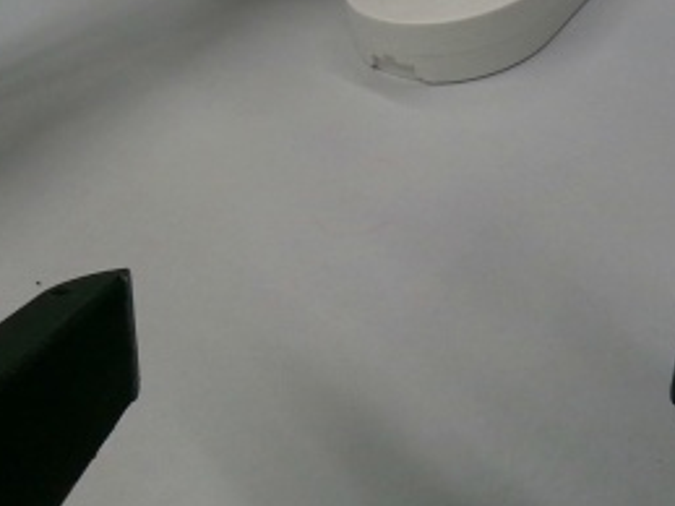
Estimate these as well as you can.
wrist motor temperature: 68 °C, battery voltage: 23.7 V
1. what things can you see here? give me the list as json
["white rounded object", "dark gripper fingers", "plain pale surface"]
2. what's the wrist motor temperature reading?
the wrist motor is at 68 °C.
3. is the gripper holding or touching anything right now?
no, there's nothing between its fingers.
4. From this vantage point, how far off is the white table near (381, 256)? Report lengths in inches. No need to be exact. Reply in plain English.
I'd say 8 inches.
5. distance camera the point at (548, 142)
Report lengths in inches. No need to be exact. Reply in plain English.
About 8 inches.
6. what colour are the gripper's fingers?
they're black.
